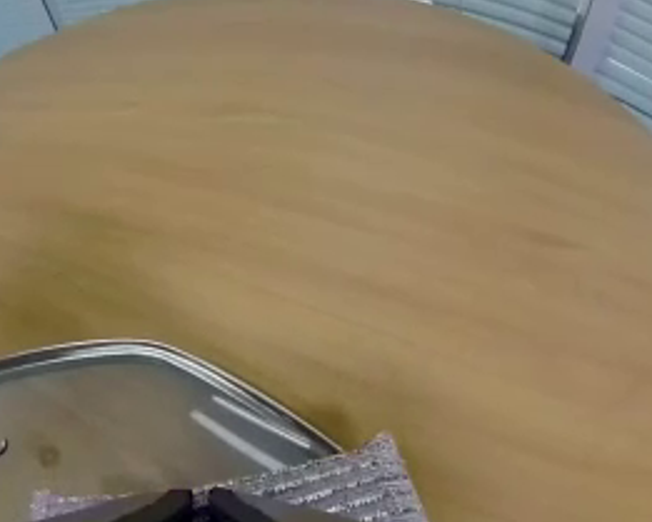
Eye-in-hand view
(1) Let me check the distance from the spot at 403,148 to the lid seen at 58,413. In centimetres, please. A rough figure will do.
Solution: 26 cm
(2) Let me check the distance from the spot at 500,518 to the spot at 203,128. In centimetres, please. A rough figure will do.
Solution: 29 cm
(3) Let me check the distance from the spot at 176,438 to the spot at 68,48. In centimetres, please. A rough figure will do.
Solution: 53 cm
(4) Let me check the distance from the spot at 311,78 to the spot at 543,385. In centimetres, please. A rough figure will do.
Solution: 28 cm
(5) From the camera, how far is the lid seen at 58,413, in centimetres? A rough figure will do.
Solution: 13 cm
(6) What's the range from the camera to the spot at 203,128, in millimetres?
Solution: 272 mm
